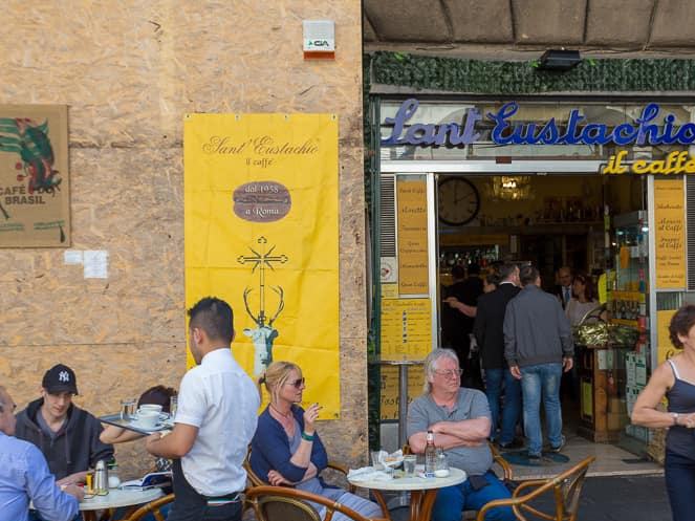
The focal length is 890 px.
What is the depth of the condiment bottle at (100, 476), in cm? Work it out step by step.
Edge pixels: (101, 460), (101, 495)
Physical size ≈ 17.4 cm
Size in the image = 495 − 460 = 35 px
Distance = focal length × physical size ÷ size in the image = 890 × 17.4 ÷ 35 = 442.5 cm
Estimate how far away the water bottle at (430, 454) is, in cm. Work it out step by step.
Edge pixels: (430, 430), (430, 477)
Physical size ≈ 24.3 cm
Size in the image = 477 − 430 = 47 px
Distance = focal length × physical size ÷ size in the image = 890 × 24.3 ÷ 47 = 460.1 cm
